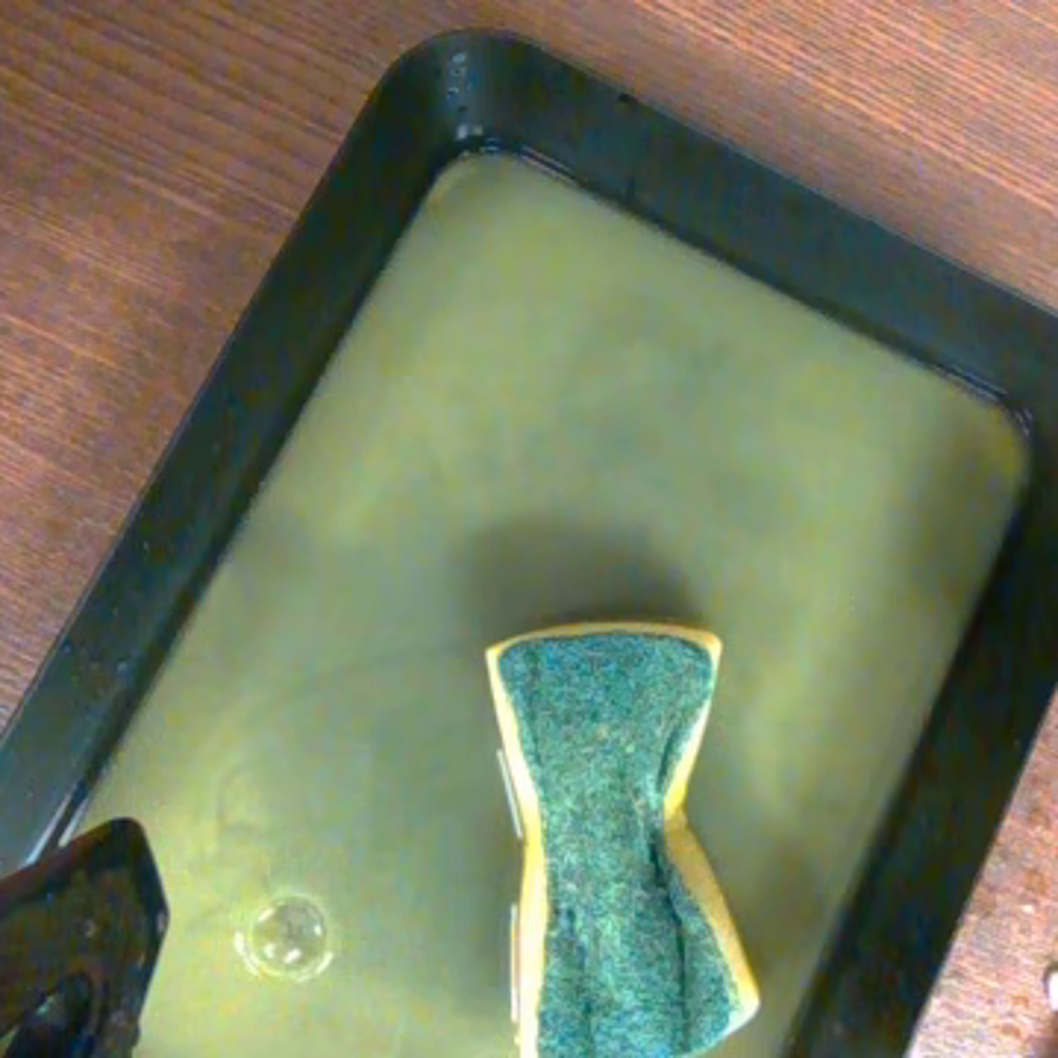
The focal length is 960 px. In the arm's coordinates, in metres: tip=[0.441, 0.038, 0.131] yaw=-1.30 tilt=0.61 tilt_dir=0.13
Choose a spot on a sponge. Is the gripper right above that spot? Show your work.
Sponge: at (639, 988)
Spot straight below the gripper: (583, 766)
Offset right in the image ~ 0.012 m
Offset up in the image ~ -0.045 m
Image right, in the arm's axes = (cos(yaw), sin(yaw)) = (cos(-1.30), sin(-1.30)) = (0.267, -0.964)
Image up, in the arm's axes = (-sin(yaw), cos(yaw)) = (0.964, 0.267)
Move = offset right * image right + offset up * image up = 0.012 * (0.267, -0.964) + (-0.045) * (0.964, 0.267) = (-0.040, -0.024) m
Goal = tip + move = (0.441, 0.038) + (-0.040, -0.024) = (0.401, 0.014) m
Length of the move = sqrt((-0.040)**2 + (-0.024)**2) = 0.047 m
Lined up (within 0.02 m)? 0.047 >= 0.02, so no
